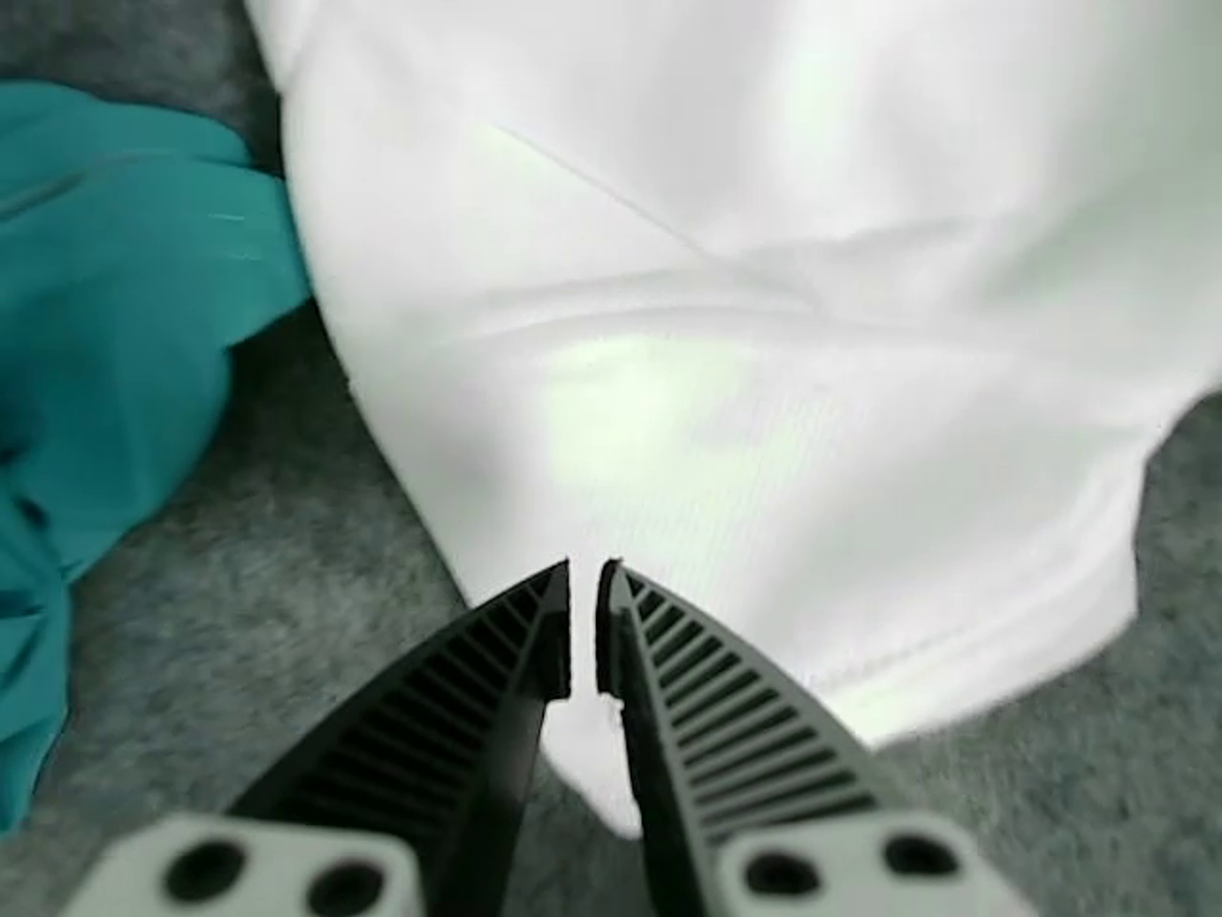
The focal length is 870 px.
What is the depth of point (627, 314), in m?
0.163
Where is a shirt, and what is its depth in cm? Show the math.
Location: (766, 346)
Edge pixels: (363, 418), (1179, 418)
Apparent size = 1179 - 363 = 816 px
Real size ≈ 15.0 cm
Distance = focal length * real size / apparent size = 870 * 15.0 / 816 = 16.0 cm
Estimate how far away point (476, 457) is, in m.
0.165
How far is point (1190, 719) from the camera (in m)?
0.169
